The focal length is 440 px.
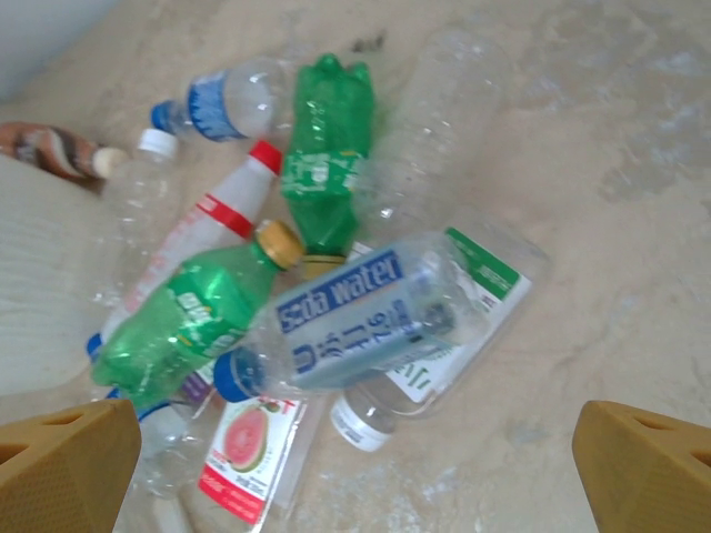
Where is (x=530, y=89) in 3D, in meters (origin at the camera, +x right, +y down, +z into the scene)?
(0.120, -0.118, 0.293)

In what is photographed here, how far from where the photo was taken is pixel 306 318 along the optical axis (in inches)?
8.99

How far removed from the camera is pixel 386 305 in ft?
0.676

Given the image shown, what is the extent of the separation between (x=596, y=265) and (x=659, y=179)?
0.061 metres

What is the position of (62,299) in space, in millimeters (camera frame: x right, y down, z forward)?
(-251, 31, 375)

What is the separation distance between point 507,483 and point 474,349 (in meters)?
0.086

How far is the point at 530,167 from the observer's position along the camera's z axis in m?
0.285

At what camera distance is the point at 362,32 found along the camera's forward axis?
36.2cm

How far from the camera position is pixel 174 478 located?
321 mm

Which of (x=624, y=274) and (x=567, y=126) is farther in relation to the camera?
(x=567, y=126)

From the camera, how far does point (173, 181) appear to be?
0.404 m

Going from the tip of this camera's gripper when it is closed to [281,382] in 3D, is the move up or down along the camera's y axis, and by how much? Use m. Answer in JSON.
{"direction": "down", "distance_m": 0.029}

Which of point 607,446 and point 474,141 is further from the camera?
point 474,141

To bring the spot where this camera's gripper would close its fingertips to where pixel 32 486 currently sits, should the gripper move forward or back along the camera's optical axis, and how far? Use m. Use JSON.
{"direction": "back", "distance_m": 0.028}

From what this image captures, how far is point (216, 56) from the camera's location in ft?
1.427

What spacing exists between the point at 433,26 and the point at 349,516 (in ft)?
1.189

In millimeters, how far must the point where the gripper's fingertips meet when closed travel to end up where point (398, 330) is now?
110

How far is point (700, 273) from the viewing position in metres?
0.236

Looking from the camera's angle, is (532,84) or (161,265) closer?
(532,84)

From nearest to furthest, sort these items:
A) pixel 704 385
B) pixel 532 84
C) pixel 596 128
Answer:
pixel 704 385
pixel 596 128
pixel 532 84

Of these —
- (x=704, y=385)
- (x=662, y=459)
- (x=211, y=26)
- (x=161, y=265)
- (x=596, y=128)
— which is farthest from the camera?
(x=211, y=26)

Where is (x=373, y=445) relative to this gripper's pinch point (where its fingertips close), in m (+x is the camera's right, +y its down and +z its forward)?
(0.012, 0.077, 0.172)

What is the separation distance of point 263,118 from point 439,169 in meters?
0.157

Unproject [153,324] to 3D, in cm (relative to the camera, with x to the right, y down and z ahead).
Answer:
(-12.5, 3.8, 27.4)

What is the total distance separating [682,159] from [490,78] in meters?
0.119

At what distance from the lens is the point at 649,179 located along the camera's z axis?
0.254 m

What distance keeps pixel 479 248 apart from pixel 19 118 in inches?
25.54
